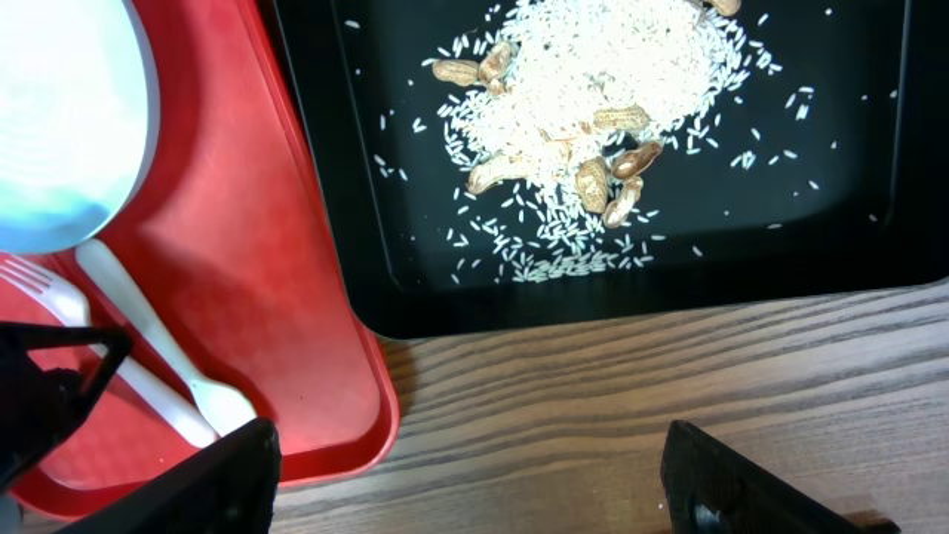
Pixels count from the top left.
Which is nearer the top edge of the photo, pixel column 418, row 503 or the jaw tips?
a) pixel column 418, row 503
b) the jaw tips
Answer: b)
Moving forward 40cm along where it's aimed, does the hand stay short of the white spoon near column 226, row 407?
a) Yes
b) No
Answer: b)
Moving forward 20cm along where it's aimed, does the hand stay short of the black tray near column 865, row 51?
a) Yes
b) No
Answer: b)
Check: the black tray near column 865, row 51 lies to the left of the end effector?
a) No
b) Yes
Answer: a)
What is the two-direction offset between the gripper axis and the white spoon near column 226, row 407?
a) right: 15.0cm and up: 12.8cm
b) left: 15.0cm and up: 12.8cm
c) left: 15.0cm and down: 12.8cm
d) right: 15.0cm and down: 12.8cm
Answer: c)
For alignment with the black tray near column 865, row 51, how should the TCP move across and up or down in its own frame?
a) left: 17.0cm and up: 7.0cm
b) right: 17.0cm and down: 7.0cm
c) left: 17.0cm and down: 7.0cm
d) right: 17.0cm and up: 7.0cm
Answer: d)
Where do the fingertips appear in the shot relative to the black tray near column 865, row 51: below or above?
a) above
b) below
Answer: b)
